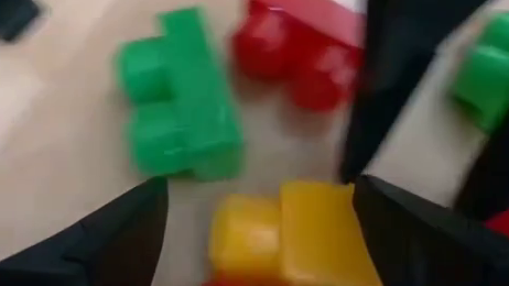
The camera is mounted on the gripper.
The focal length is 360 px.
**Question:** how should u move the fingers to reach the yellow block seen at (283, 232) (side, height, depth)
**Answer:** Right by 5 millimetres, down by 9 millimetres, back by 9 millimetres.

